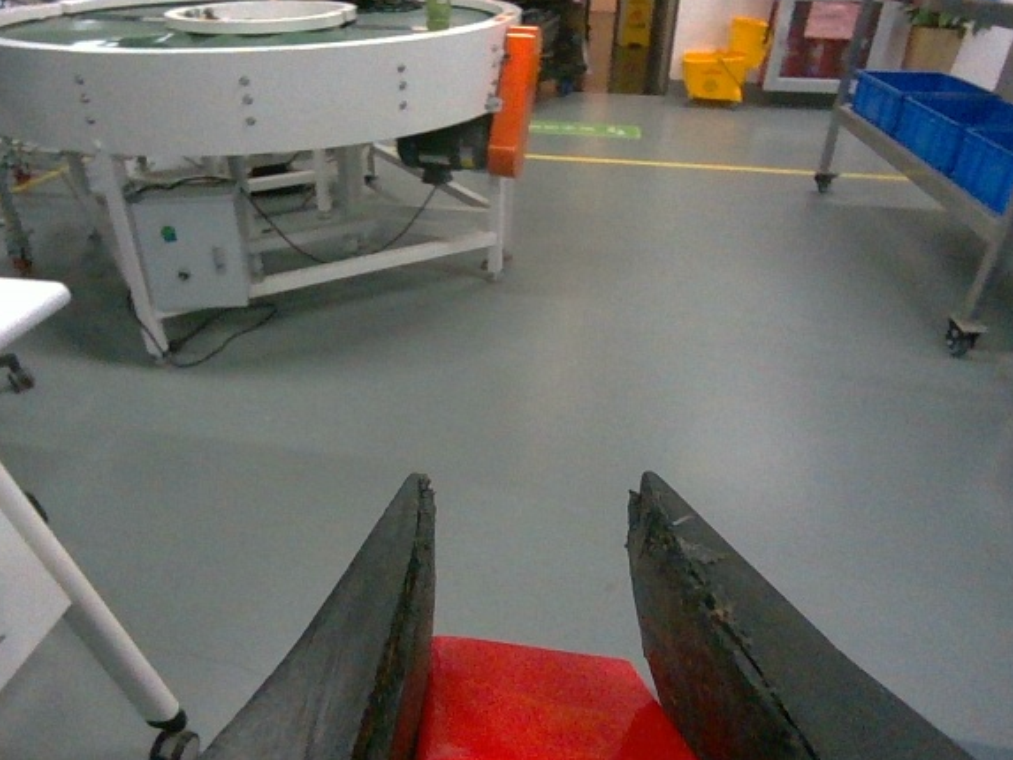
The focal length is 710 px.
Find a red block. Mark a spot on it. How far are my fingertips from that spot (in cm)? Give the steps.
Where the fingertips would meet: at (525, 518), depth ≈ 10.1 cm
Red block: at (533, 716), depth ≈ 7.9 cm
Forward = object depth - fingertip depth = 7.9 - 10.1 = -2.2 cm
Right of the fingertips ≈ -0.1 cm
Down from the fingertips ≈ 1.7 cm
Distance = sqrt(forward^2 + right^2 + down^2) = sqrt((-2.2)^2 + (-0.1)^2 + 1.7^2) = 2.8 cm
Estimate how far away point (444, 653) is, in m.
0.09
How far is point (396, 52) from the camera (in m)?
1.73
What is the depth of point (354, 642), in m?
0.07
